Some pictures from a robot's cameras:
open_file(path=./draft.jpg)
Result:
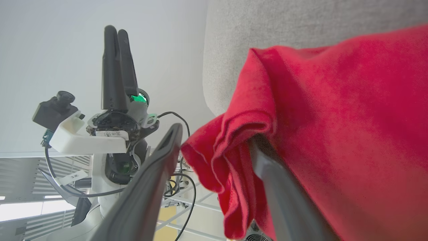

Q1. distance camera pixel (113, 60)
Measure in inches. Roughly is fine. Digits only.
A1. 7

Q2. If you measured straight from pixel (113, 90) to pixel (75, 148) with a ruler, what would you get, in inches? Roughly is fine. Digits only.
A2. 3

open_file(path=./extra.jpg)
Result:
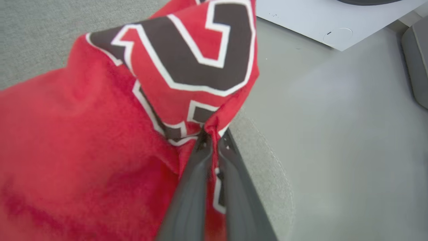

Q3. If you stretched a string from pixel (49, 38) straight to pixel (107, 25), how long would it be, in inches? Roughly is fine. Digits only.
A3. 2

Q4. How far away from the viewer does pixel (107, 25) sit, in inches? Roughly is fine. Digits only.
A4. 6

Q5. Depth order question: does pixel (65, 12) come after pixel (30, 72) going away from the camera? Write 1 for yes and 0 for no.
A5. 1

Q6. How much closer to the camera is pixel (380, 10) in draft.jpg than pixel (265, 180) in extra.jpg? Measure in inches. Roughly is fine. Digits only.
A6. 3

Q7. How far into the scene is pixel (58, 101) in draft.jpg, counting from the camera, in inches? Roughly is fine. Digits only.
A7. 8

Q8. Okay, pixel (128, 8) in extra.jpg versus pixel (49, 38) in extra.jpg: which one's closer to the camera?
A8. pixel (49, 38) in extra.jpg

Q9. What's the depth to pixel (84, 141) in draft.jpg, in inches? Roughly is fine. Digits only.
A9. 7

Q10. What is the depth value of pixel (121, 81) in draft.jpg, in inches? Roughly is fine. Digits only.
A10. 7

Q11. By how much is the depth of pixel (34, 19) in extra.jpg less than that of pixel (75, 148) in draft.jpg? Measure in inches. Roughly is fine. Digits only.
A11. 2

